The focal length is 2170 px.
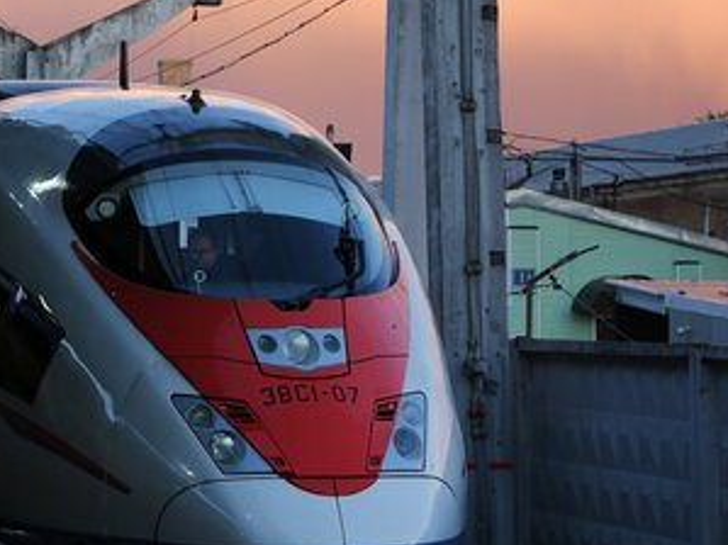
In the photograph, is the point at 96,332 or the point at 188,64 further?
the point at 188,64

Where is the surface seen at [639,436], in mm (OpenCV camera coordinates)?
(1559, 930, 12344)

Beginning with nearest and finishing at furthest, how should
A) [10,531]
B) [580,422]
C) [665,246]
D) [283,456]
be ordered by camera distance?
[283,456], [10,531], [580,422], [665,246]

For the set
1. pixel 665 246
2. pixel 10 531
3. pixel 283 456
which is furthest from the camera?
pixel 665 246

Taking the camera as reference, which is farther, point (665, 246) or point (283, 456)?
point (665, 246)

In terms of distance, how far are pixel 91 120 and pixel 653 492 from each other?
3.72 metres

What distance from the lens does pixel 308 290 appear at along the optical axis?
10.4 metres

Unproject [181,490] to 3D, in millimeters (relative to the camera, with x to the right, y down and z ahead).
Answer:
(-794, 947, 9449)

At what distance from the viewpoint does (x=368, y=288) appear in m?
10.7

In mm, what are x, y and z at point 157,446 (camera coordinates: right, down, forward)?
(-915, 769, 9598)

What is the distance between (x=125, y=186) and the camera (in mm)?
10835

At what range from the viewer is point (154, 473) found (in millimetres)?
9570

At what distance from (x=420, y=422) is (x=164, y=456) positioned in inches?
48.8

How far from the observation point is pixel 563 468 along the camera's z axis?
13554 millimetres

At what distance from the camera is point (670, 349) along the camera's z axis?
1187 cm

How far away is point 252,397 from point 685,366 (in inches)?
120

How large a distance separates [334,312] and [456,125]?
4336mm

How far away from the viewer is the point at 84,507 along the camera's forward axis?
10127 mm

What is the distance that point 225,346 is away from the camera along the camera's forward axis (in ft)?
32.4

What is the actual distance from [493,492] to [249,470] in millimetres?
4716

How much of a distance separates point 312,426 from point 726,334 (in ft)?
51.0

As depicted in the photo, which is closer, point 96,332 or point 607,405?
point 96,332

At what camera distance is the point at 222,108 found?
1171cm
